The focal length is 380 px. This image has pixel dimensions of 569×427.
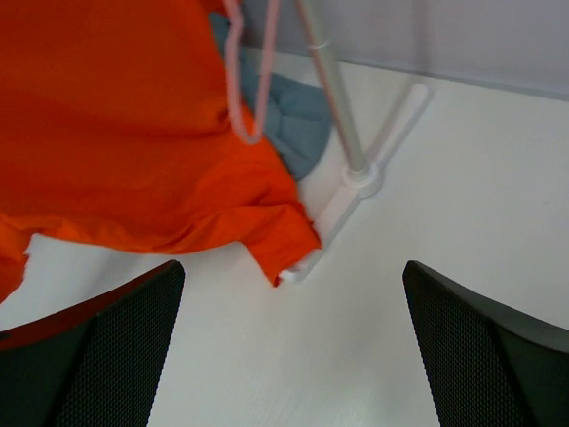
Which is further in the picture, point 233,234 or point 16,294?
point 16,294

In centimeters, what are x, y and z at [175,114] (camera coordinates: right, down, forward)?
(-13.7, -12.5, 48.7)

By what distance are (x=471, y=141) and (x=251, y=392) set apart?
0.460 meters

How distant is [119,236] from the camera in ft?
1.460

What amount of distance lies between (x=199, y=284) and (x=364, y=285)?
0.807ft

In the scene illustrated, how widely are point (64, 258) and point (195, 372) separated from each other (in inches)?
13.73

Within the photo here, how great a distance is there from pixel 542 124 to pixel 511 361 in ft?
1.885

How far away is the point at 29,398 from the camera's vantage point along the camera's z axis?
66mm

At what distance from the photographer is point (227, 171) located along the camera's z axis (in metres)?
0.552

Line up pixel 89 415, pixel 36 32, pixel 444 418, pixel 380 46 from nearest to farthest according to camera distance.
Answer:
pixel 89 415
pixel 444 418
pixel 36 32
pixel 380 46

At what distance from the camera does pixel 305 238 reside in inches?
20.34

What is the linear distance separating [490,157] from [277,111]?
33.8cm

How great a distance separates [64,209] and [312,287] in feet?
1.015

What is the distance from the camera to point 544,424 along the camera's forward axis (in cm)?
6.5

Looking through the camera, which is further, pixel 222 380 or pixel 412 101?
pixel 412 101

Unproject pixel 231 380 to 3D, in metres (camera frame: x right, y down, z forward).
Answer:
(-0.069, 0.216, 0.490)

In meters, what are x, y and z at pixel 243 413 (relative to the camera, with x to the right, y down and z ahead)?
(-0.051, 0.248, 0.467)

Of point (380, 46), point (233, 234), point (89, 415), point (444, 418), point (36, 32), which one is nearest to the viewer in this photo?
point (89, 415)

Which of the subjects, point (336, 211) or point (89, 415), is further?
point (336, 211)

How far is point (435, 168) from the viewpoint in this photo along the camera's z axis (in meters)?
0.543

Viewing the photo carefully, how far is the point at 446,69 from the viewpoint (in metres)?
0.619

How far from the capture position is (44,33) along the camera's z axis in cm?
34.2

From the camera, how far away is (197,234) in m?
0.503
